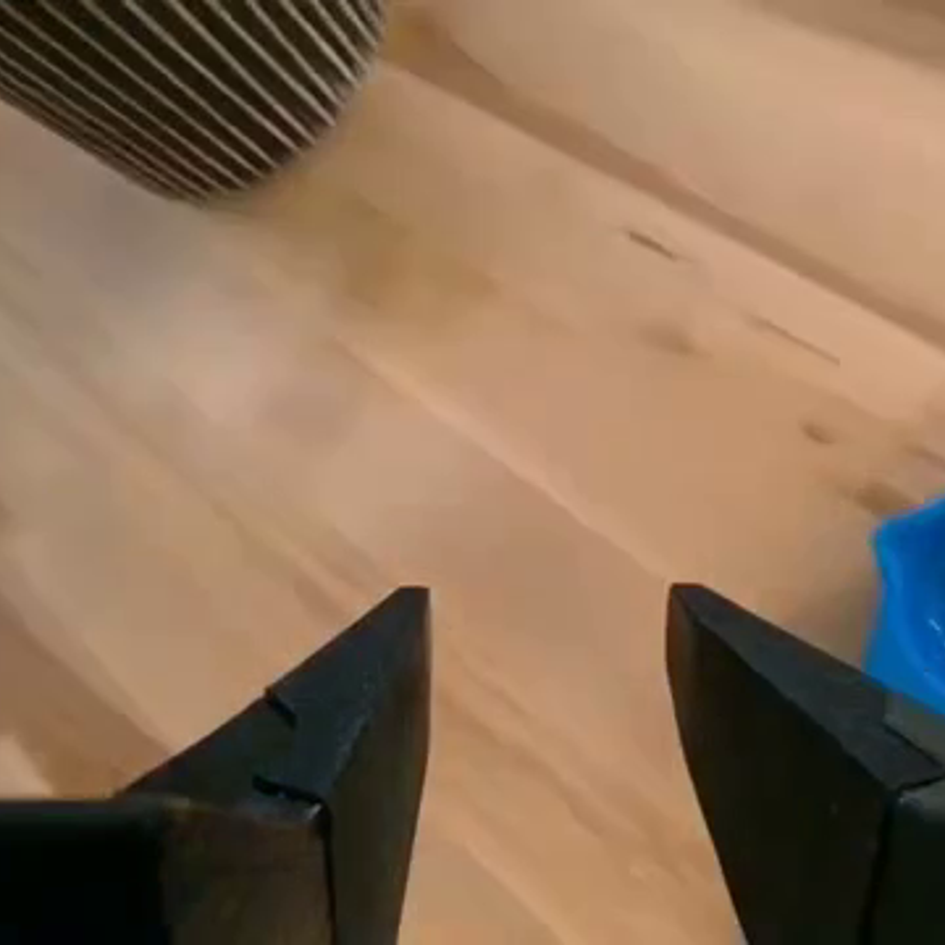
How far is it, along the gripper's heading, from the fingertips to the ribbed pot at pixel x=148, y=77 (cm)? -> 17.3 cm
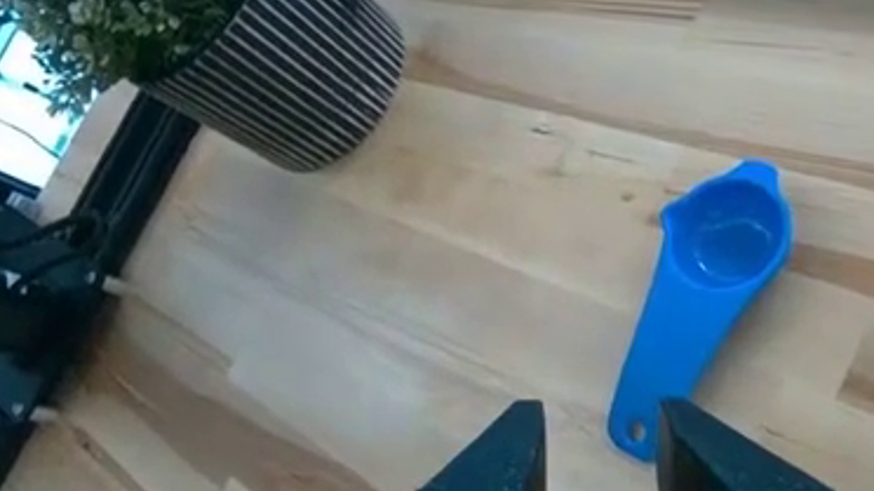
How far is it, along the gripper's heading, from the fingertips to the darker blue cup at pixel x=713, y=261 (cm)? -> 22.3 cm
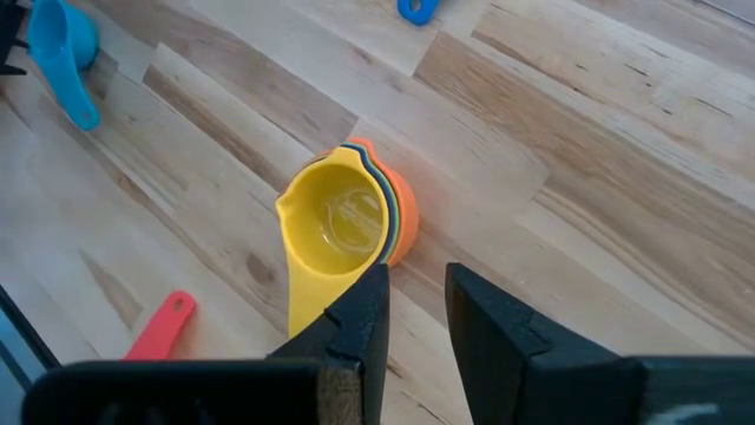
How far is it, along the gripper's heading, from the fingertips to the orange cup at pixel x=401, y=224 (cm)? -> 11.6 cm
